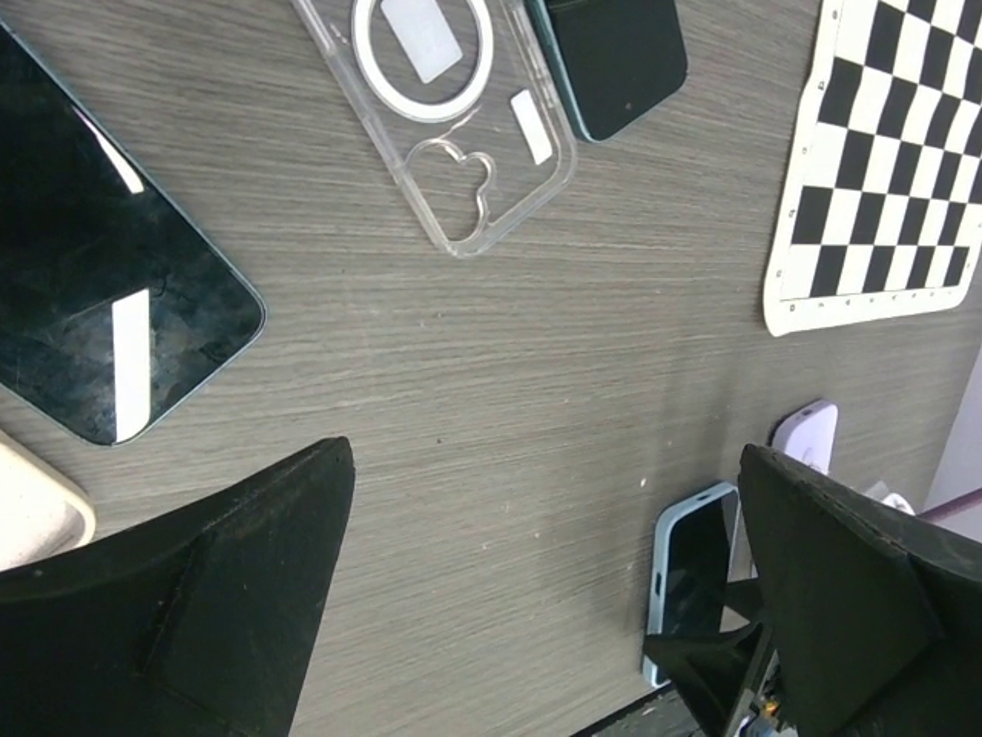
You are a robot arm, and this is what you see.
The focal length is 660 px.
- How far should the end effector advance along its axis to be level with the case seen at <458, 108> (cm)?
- 15.6 cm
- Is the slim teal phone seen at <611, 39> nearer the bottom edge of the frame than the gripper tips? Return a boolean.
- false
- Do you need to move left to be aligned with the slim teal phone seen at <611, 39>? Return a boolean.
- false
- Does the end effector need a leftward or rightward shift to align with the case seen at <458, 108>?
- left
